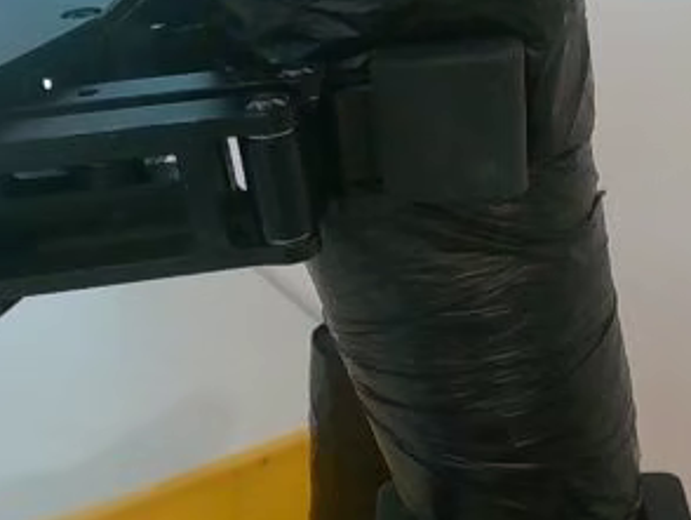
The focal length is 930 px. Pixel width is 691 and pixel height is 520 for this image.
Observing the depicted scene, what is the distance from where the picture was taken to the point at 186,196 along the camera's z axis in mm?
110

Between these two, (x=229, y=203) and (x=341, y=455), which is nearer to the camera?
(x=229, y=203)

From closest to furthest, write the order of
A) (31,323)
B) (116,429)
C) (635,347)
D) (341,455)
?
1. (341,455)
2. (635,347)
3. (116,429)
4. (31,323)

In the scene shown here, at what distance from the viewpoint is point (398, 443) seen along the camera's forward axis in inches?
5.93

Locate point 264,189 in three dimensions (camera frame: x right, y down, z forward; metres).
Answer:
(-0.010, -0.009, 0.121)

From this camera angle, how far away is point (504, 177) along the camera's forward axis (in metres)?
0.120

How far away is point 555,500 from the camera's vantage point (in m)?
0.145

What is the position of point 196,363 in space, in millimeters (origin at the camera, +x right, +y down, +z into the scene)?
(-97, 69, 635)

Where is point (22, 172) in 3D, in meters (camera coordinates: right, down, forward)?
(-0.035, -0.009, 0.109)

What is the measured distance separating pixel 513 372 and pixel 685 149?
0.335 m

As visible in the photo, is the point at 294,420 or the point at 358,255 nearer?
the point at 358,255

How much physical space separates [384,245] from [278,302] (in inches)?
22.76

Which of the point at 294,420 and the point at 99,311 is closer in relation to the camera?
the point at 294,420

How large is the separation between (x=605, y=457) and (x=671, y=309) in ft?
1.122

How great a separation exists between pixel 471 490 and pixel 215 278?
0.593 meters

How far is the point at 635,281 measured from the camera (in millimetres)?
480

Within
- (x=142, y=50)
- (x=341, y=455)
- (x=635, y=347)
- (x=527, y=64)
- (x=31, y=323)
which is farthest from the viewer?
(x=31, y=323)

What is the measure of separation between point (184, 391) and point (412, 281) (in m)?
0.496

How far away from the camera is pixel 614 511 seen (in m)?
0.149

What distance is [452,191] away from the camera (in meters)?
0.121

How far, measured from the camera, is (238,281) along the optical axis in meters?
0.727

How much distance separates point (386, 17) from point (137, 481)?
46.3cm

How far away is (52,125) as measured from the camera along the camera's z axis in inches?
4.31
